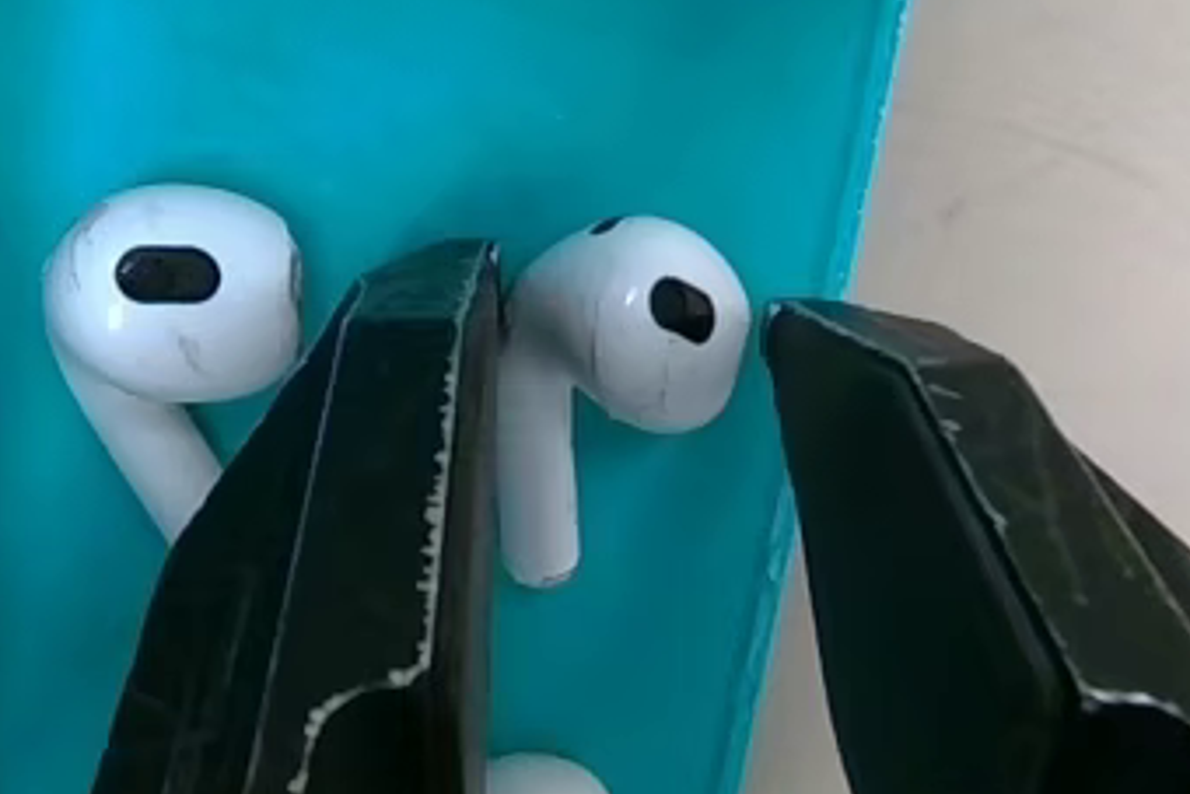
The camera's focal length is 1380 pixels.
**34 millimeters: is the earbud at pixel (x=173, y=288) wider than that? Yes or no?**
No.

